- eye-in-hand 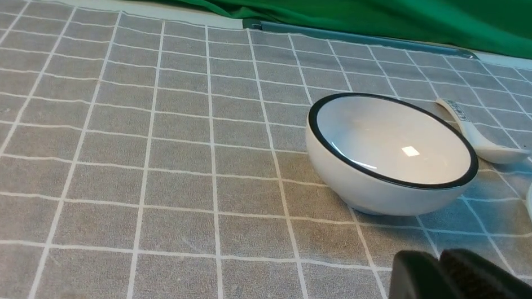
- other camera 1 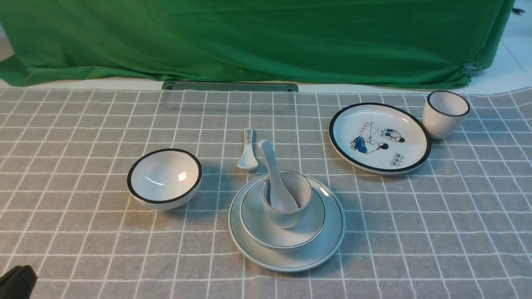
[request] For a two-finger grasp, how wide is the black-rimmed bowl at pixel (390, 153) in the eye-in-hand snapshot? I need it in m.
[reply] 0.110
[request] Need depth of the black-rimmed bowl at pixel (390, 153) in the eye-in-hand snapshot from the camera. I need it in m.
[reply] 0.376
